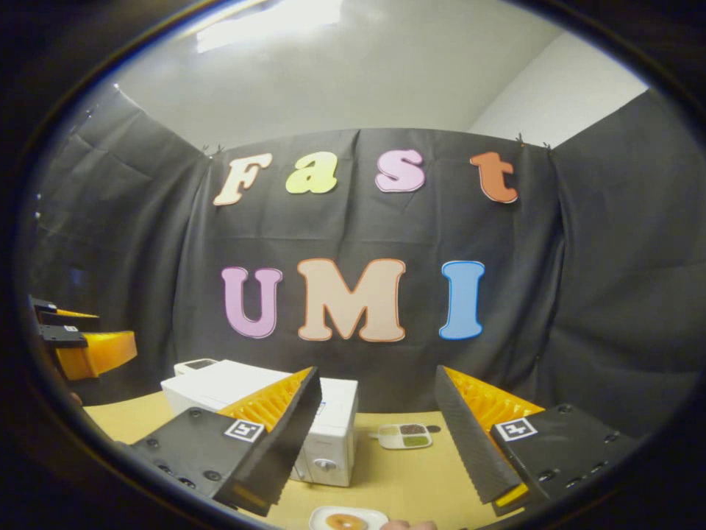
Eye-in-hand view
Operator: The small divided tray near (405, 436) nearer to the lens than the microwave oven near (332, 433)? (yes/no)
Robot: No
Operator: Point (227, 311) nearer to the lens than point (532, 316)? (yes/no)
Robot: No
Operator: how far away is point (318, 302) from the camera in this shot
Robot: 31.6in
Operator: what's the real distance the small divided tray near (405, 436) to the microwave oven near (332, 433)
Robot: 15.8in
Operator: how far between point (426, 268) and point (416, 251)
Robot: 3.0in
